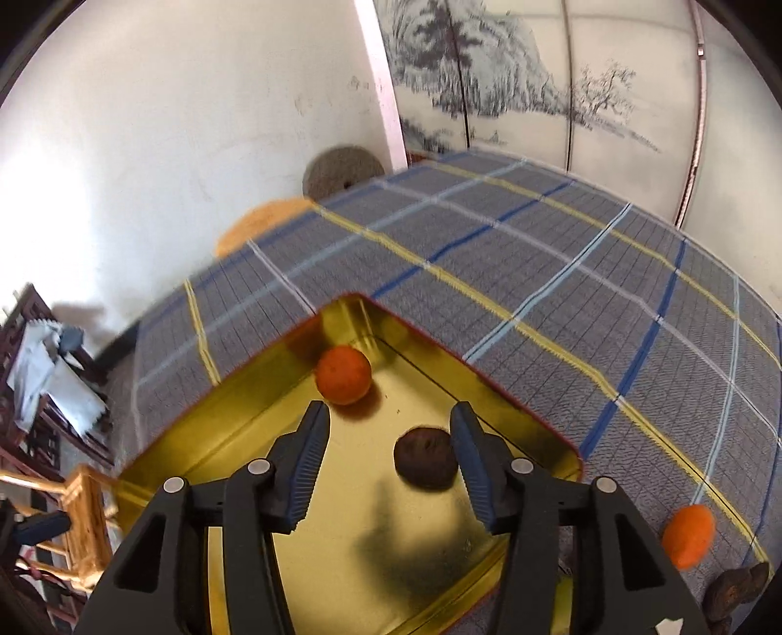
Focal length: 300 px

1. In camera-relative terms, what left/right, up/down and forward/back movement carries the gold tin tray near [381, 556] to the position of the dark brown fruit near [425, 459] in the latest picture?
0.022 metres right, 0.057 metres up, 0.013 metres forward
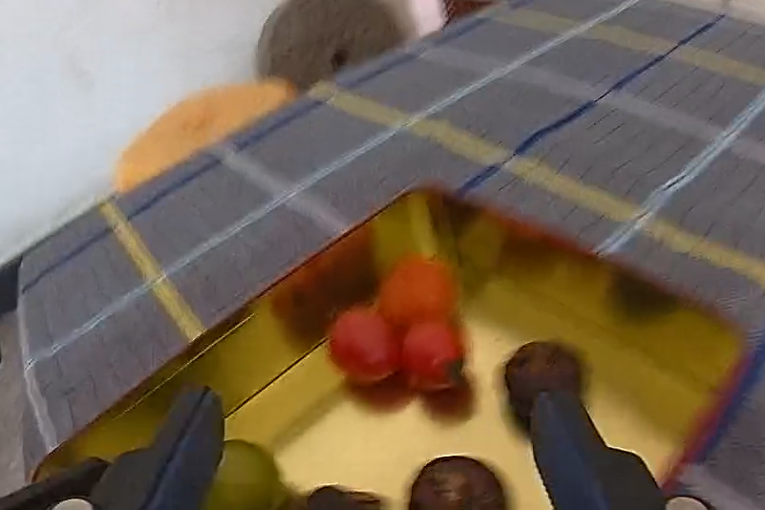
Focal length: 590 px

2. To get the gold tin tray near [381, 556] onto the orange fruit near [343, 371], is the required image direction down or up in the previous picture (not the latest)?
up
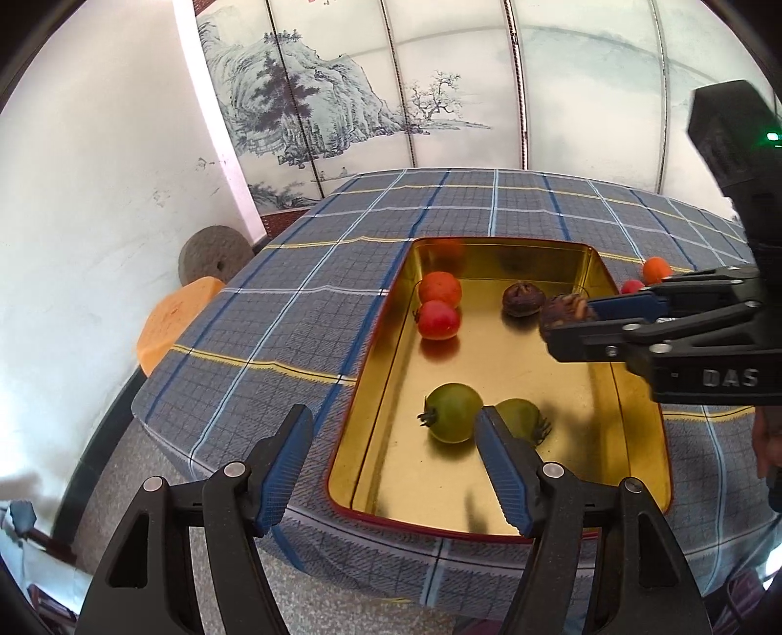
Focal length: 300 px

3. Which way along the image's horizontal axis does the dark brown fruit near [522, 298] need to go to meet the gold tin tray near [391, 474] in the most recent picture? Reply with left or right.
left
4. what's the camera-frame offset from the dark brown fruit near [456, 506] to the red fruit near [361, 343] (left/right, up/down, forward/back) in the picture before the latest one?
0.033 metres left, 0.045 metres up, 0.068 metres forward
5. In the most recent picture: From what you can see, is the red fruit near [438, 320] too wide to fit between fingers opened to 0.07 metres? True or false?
false
